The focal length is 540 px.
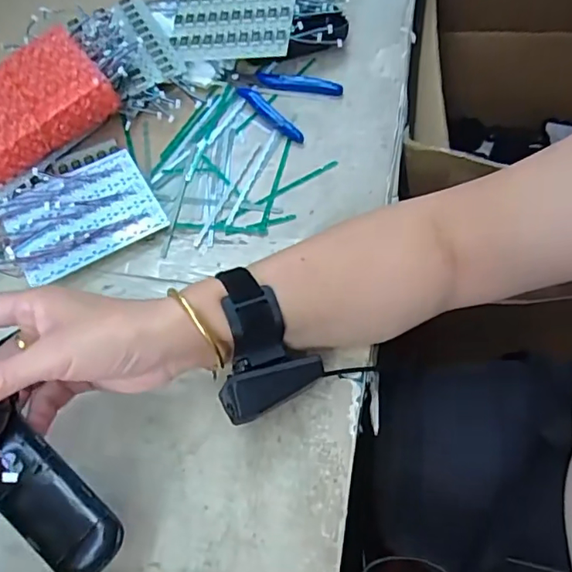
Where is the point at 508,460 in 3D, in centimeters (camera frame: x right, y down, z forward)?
(18.5, 14.5, 44.8)

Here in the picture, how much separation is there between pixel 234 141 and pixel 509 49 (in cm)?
58.9

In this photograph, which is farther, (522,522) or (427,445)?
(427,445)

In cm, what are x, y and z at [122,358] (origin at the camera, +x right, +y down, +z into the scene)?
(-9.8, 4.3, 31.7)

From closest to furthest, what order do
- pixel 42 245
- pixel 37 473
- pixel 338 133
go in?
pixel 37 473, pixel 42 245, pixel 338 133

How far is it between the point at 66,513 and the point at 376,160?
377mm

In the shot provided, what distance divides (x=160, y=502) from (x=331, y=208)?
27.6 cm

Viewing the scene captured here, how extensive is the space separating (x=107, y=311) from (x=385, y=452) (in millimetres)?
274

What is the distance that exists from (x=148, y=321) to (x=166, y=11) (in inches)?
16.87

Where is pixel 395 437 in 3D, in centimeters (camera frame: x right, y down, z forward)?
(9.4, 13.1, 46.1)

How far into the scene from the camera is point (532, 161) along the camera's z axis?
345mm

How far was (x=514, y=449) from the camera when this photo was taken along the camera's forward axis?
1.458ft

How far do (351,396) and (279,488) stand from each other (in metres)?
0.08

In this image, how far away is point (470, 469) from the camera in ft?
1.50

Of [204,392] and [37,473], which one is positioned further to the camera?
[204,392]

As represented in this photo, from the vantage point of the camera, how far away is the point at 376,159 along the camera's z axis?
497mm

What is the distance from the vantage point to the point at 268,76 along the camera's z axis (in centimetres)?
55.1

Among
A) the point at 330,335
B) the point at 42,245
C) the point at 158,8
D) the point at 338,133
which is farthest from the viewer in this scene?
the point at 158,8

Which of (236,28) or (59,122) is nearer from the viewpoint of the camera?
(59,122)

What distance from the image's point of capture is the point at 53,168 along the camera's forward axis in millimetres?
517

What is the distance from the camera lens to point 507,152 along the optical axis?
1.00 m

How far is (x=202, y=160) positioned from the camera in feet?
1.67

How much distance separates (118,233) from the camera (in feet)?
1.52
